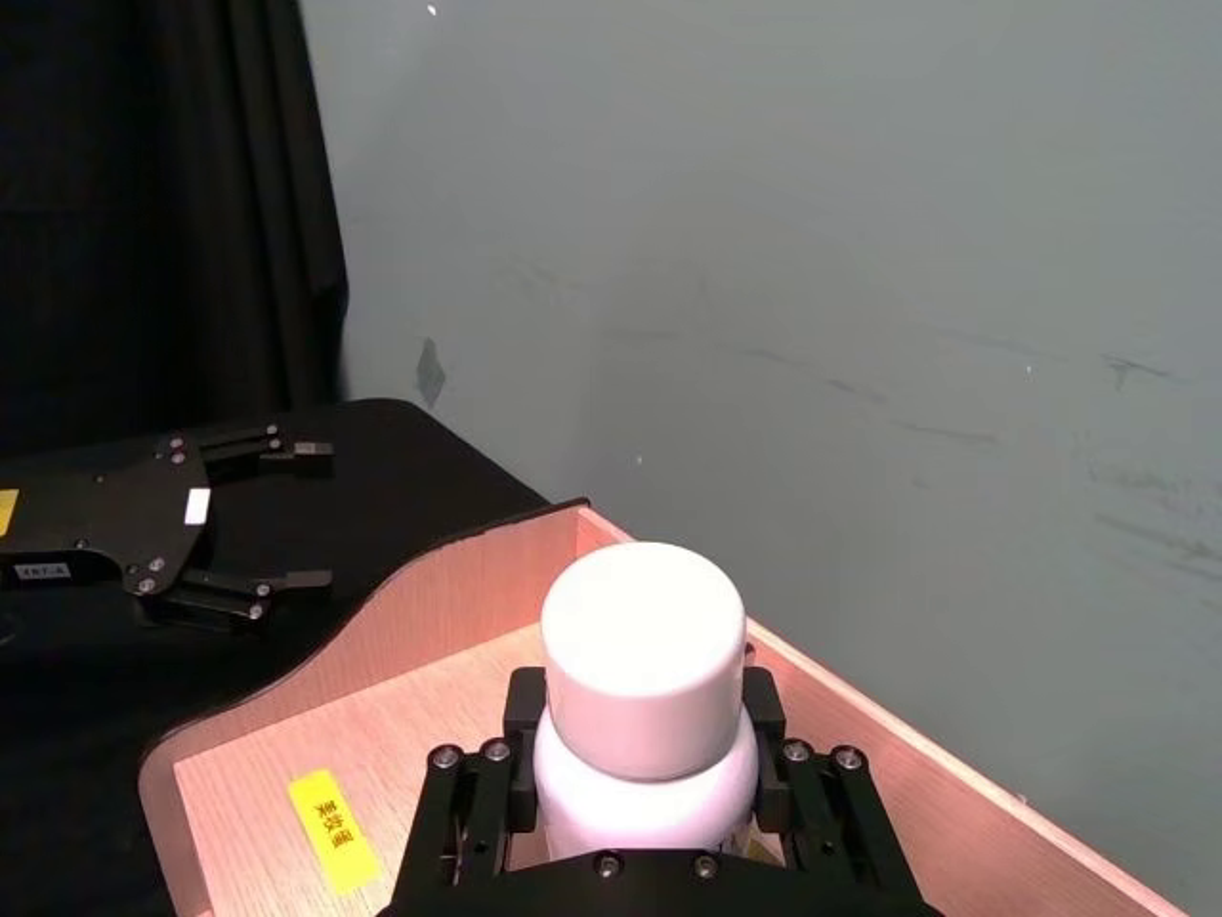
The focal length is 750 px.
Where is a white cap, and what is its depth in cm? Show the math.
Position in the image: (642, 619)
Endpoints: (643, 543), (643, 778)
Size in pixels = 778 − 543 = 235 px
True size ≈ 4.0 cm
Distance from the camera = focal length × true size / size in pixels = 750 × 4.0 / 235 = 12.8 cm
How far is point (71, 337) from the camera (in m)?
0.794
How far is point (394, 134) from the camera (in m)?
0.722
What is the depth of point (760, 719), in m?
0.145
